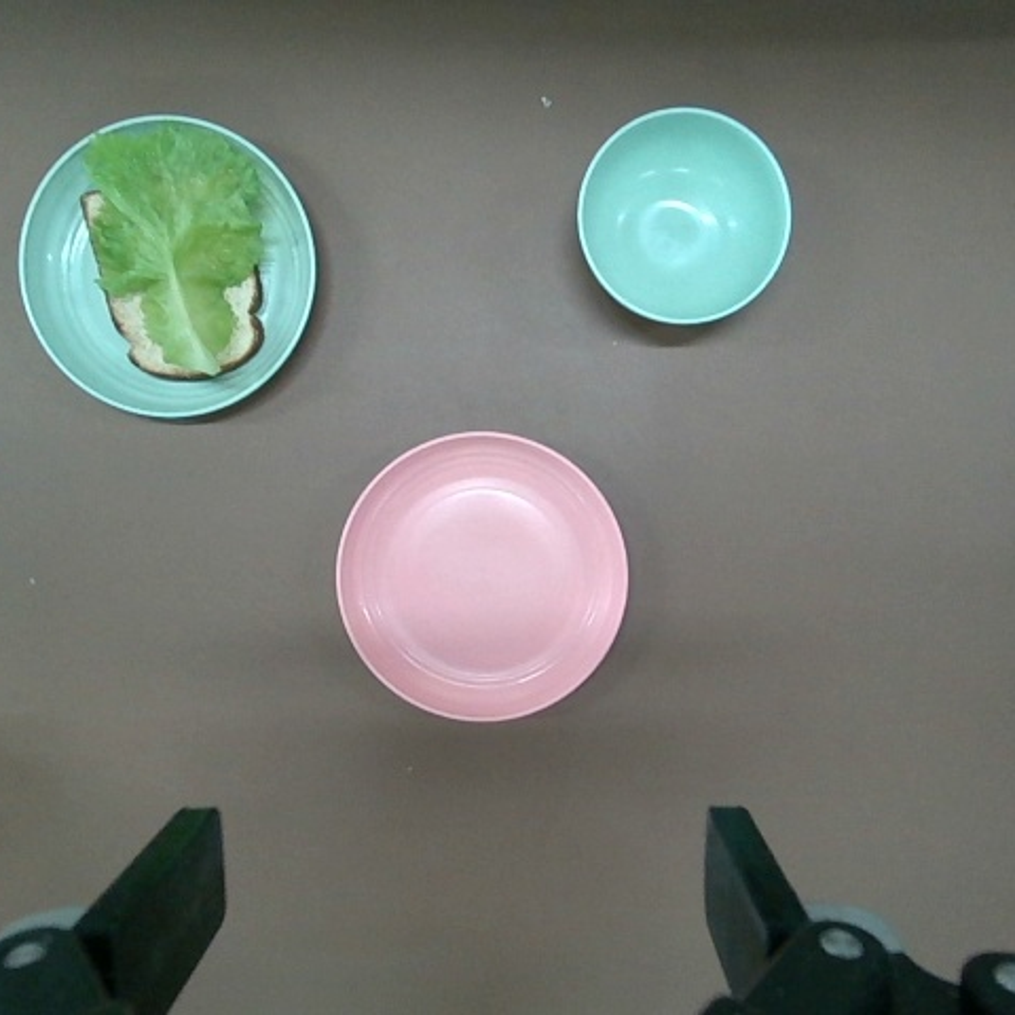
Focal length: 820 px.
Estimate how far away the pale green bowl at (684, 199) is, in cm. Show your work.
Physical size ≈ 13.4 cm
Opposite edges: (684, 108), (684, 322)
Size in the image = 322 - 108 = 214 px
Depth = focal length * physical size / size in the image = 820 * 13.4 / 214 = 51.3 cm
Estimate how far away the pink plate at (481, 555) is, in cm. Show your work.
Physical size ≈ 19.6 cm
Opposite edges: (337, 577), (626, 577)
Size in the image = 626 - 337 = 289 px
Depth = focal length * physical size / size in the image = 820 * 19.6 / 289 = 55.6 cm
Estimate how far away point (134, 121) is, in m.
0.54
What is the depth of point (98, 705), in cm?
58.8
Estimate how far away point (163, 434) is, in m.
0.58
